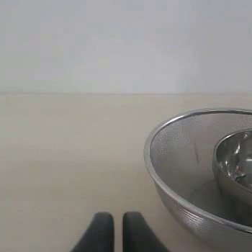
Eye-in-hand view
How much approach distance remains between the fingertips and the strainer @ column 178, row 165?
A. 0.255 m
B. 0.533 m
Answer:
A.
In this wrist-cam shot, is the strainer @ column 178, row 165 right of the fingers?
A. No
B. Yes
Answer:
B.
